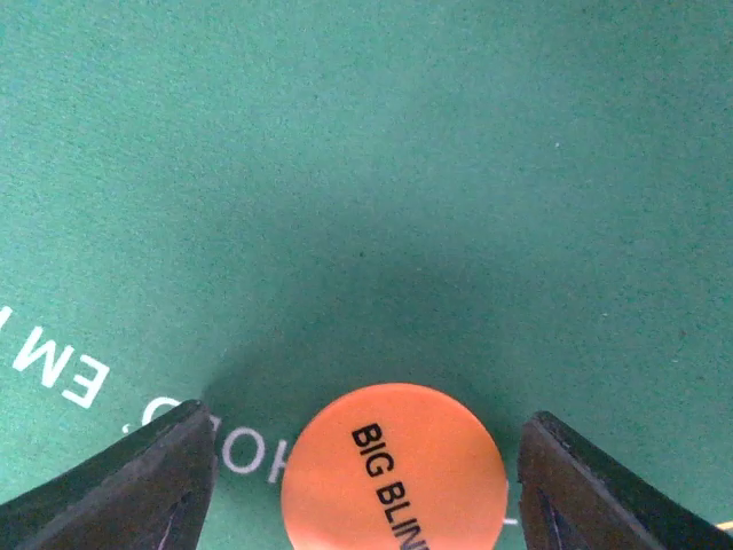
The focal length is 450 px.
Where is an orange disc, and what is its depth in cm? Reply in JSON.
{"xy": [395, 471], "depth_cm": 9.5}
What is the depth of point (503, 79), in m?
0.093
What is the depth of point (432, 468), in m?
0.095
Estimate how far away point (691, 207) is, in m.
0.096
